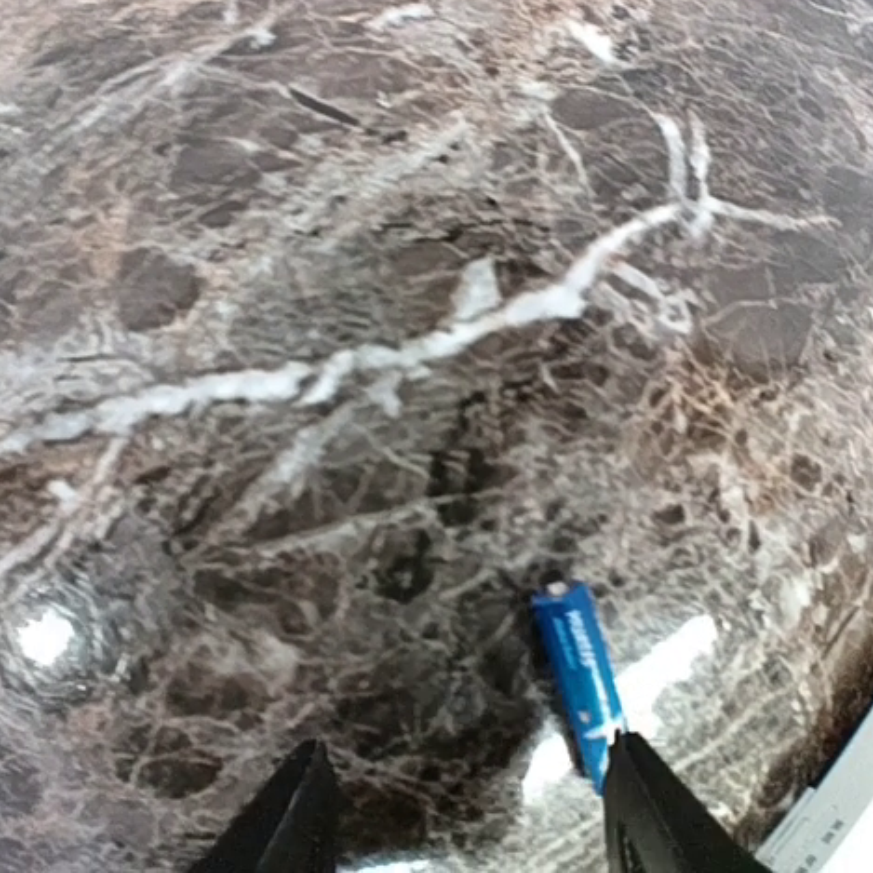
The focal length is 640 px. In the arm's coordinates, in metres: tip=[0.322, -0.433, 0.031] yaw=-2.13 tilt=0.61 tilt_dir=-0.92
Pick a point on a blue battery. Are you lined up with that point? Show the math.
Blue battery: pixel (574, 641)
Going straight down, the gripper lands at: (452, 739)
Offset right in the picture ≈ 0.020 m
Offset up in the picture ≈ 0.019 m
Picture right, in the arm's axes = (cos(yaw), sin(yaw)) = (cos(-2.13), sin(-2.13)) = (-0.531, -0.848)
Picture up, in the arm's axes = (-sin(yaw), cos(yaw)) = (0.848, -0.531)
Move = offset right × picture right + offset up × picture up = 0.020 × (-0.531, -0.848) + 0.019 × (0.848, -0.531) = (0.005, -0.027) m
Target = tip + move = (0.322, -0.433) + (0.005, -0.027) = (0.327, -0.460) m
Distance to move = √(0.005² + (-0.027)²) = 0.027 m
Lined up (within 0.02 m)? 0.027 ≥ 0.02, so no
